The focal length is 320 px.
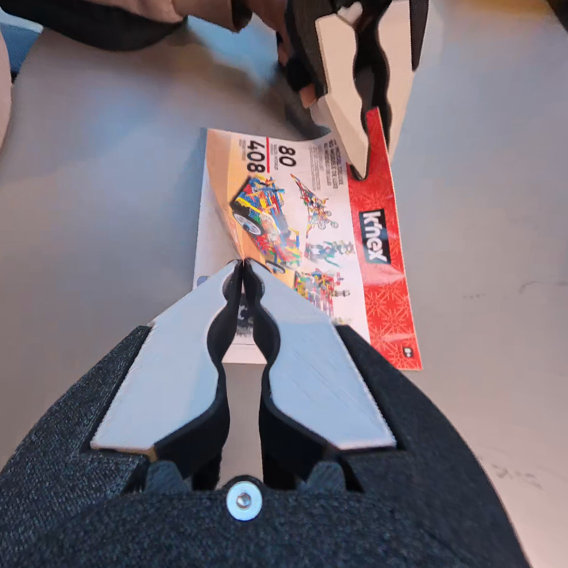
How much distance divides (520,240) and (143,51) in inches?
14.45

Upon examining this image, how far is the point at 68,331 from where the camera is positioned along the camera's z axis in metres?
0.173

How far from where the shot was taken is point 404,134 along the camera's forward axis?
307 mm

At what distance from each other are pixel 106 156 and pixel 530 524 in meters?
0.354

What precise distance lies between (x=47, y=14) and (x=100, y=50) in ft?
0.182

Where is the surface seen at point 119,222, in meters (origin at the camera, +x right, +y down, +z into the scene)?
(-0.119, -0.043, 0.212)

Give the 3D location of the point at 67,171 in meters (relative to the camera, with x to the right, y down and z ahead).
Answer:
(-0.165, -0.084, 0.221)

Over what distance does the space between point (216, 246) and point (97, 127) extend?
148 millimetres

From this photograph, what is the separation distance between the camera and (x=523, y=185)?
30.3 centimetres

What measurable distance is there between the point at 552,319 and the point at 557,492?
0.359 ft

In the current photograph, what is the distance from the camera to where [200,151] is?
253 millimetres

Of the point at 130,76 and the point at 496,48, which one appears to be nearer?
the point at 130,76

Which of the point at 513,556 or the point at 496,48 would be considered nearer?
the point at 513,556

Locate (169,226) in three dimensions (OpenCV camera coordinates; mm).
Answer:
(-85, -40, 217)

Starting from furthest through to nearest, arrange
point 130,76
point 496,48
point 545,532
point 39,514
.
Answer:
point 496,48, point 130,76, point 545,532, point 39,514

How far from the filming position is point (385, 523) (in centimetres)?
5.0

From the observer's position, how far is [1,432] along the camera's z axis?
0.144 metres

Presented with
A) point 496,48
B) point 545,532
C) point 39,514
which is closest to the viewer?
point 39,514

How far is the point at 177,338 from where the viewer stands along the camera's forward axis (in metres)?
0.087

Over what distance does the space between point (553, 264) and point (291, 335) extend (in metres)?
0.264

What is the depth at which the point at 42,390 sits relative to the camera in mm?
157

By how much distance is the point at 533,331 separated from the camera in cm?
23.7
